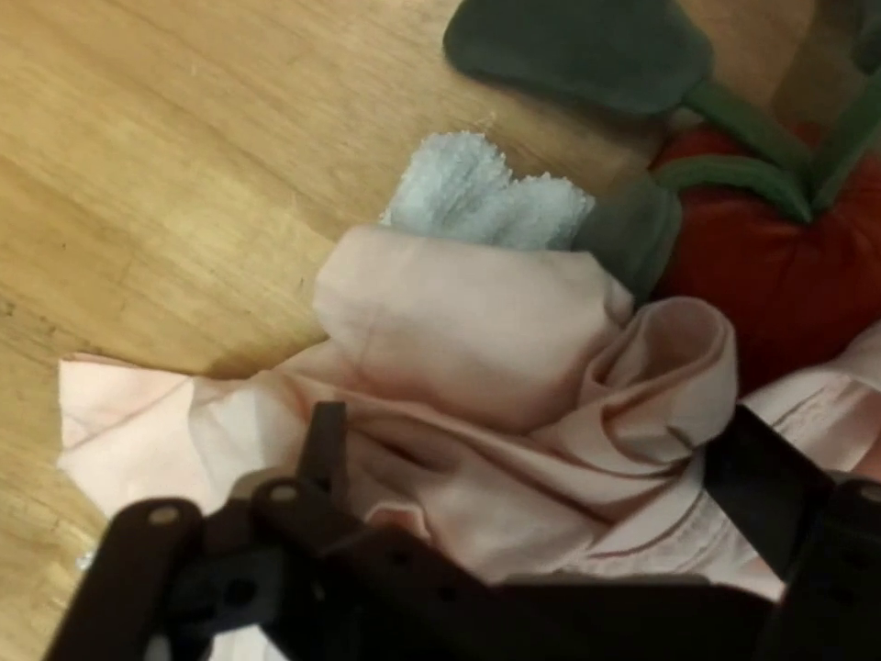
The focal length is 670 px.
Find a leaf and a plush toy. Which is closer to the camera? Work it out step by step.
Leaf: at (612, 53), depth: about 18.4 cm
Plush toy: at (767, 226), depth: about 16.3 cm
Comparison: 16.3 < 18.4
Closer: plush toy
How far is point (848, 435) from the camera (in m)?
0.161
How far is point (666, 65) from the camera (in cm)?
17.9
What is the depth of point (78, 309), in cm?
25.1
